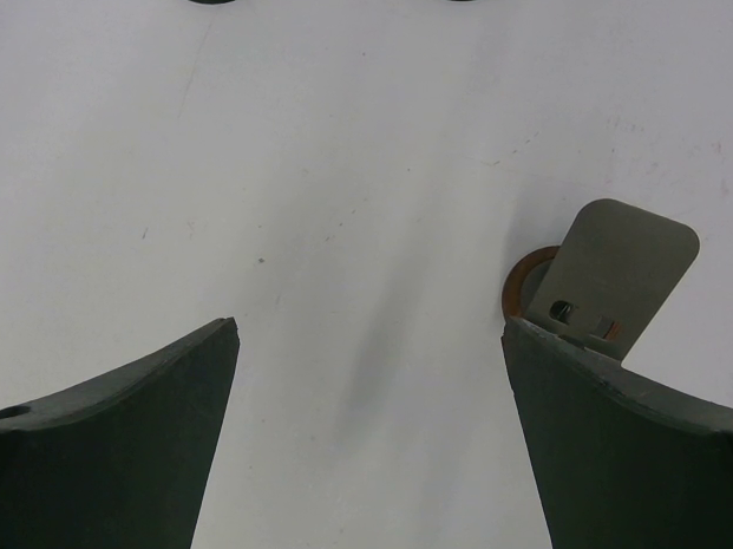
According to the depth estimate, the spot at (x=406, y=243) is 37.6 cm from the camera.
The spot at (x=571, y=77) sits 41.0 cm from the camera.
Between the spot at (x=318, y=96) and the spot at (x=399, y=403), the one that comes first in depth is the spot at (x=399, y=403).
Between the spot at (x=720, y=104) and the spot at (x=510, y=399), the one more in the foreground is the spot at (x=510, y=399).
